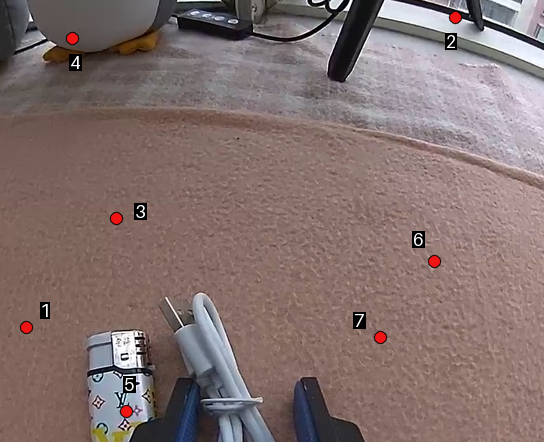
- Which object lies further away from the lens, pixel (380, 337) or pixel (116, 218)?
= pixel (116, 218)
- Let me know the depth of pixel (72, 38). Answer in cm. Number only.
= 26.1
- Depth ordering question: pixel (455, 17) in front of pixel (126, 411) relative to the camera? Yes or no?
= No
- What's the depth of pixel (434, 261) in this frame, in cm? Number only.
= 15.8
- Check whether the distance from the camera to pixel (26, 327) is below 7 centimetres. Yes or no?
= No
